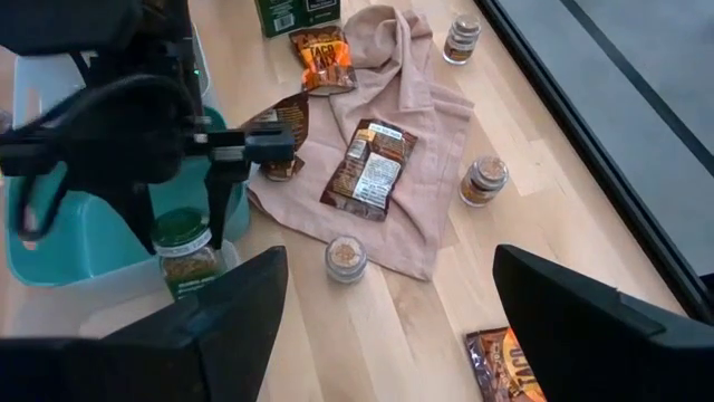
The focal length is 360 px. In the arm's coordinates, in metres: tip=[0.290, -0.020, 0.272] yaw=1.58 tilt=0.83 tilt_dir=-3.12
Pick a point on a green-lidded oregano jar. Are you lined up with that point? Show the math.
Green-lidded oregano jar: pixel (192, 262)
Where the gripper would land if lowered straight down: (370, 348)
Gap right in the image ≈ -0.140 m
Gap up in the image ≈ 0.051 m
Image right, in the arm's axes = (cos(yaw), sin(yaw)) = (cos(1.58), sin(1.58)) = (-0.009, 1.000)
Image up, in the arm's axes = (-sin(yaw), cos(yaw)) = (-1.000, -0.009)
Move = gap right × image right + gap up × image up = -0.140 × (-0.009, 1.000) + 0.051 × (-1.000, -0.009) = (-0.050, -0.140) m
Target = tip + move = (0.290, -0.020) + (-0.050, -0.140) = (0.240, -0.160) m
Length of the move = √((-0.050)² + (-0.140)²) = 0.149 m
Lined up (within 0.02 m)? 0.149 ≥ 0.02, so no
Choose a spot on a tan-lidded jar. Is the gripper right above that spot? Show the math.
Tan-lidded jar: pixel (484, 180)
Where the gripper would land if lowered straight down: (370, 348)
Gap right in the image ≈ 0.121 m
Gap up in the image ≈ 0.162 m
Image right, in the arm's axes = (cos(yaw), sin(yaw)) = (cos(1.58), sin(1.58)) = (-0.009, 1.000)
Image up, in the arm's axes = (-sin(yaw), cos(yaw)) = (-1.000, -0.009)
Move = gap right × image right + gap up × image up = 0.121 × (-0.009, 1.000) + 0.162 × (-1.000, -0.009) = (-0.163, 0.120) m
Target = tip + move = (0.290, -0.020) + (-0.163, 0.120) = (0.127, 0.100) m
Length of the move = √((-0.163)² + 0.120²) = 0.202 m
Lined up (within 0.02 m)? 0.202 ≥ 0.02, so no
